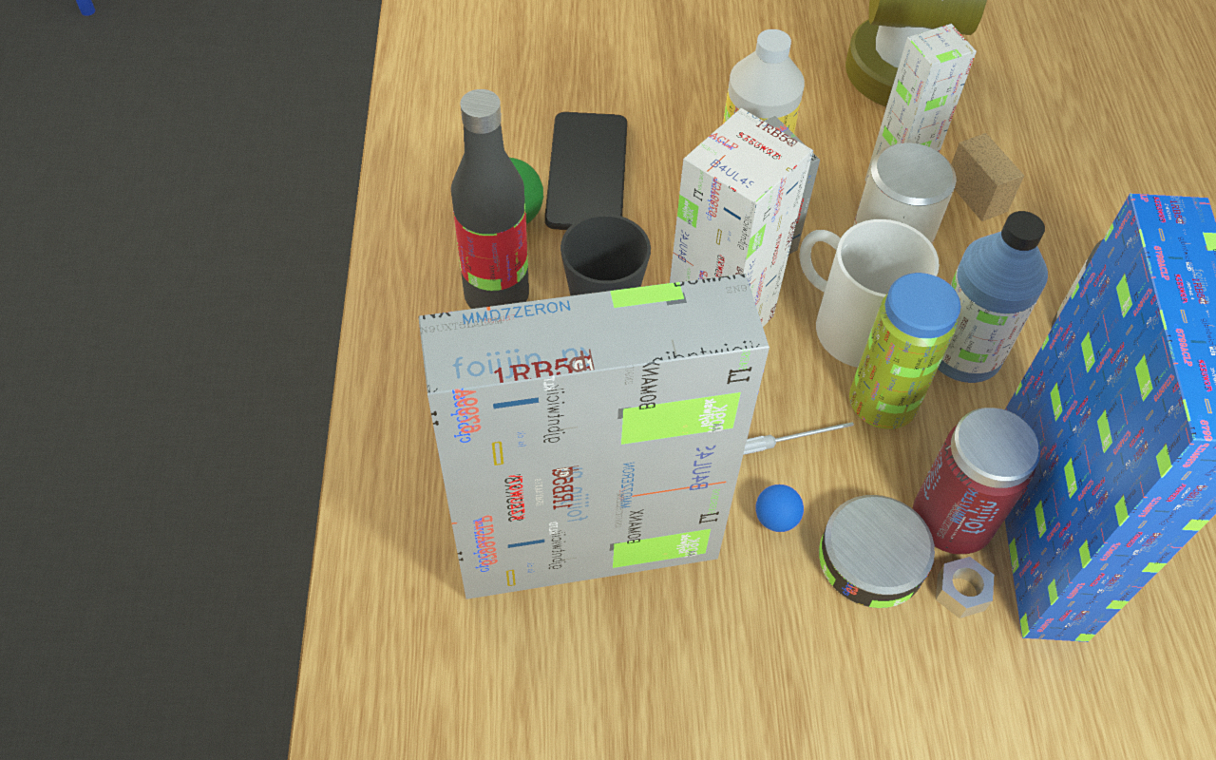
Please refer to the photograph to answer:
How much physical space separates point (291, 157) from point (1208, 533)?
1.75m

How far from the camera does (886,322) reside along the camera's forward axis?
2.984 feet

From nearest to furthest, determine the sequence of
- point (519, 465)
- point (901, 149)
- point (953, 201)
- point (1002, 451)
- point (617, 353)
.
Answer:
point (617, 353)
point (519, 465)
point (1002, 451)
point (901, 149)
point (953, 201)

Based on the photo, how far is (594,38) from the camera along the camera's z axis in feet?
4.18

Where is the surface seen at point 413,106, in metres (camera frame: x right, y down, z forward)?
(-0.199, -0.280, 1.209)

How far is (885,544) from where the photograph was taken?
2.985 ft

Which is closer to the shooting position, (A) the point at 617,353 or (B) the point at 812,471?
(A) the point at 617,353

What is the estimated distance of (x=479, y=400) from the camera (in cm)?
68.3

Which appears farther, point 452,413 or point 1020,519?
point 1020,519

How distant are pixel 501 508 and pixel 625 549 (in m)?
0.13

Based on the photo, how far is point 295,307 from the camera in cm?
202.4

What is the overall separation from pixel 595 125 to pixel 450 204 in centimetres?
17.2

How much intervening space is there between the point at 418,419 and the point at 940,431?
1.466 feet

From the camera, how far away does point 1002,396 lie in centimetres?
103.0

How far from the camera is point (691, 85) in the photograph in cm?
123.7

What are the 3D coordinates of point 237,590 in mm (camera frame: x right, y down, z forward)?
(-545, 310, 1736)

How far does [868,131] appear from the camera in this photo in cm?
120.6
